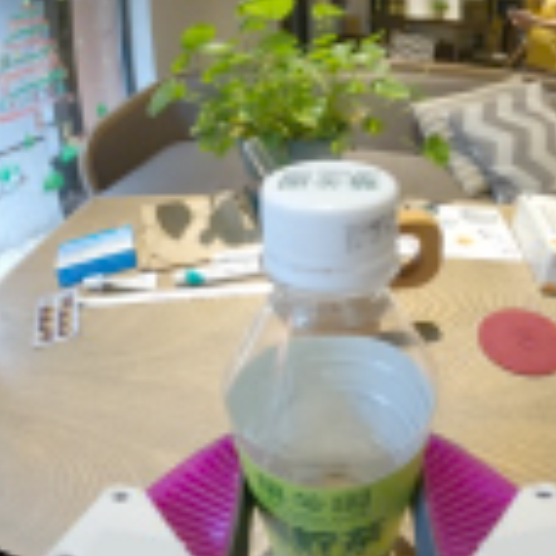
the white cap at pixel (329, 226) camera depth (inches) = 3.0
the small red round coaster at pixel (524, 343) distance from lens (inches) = 13.0
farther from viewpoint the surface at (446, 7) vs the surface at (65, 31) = surface at (446, 7)
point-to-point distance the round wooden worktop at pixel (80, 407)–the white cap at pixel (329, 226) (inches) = 12.6
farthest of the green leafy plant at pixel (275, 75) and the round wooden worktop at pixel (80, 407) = green leafy plant
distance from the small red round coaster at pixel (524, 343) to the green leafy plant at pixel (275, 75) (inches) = 15.3
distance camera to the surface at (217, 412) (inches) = 12.1
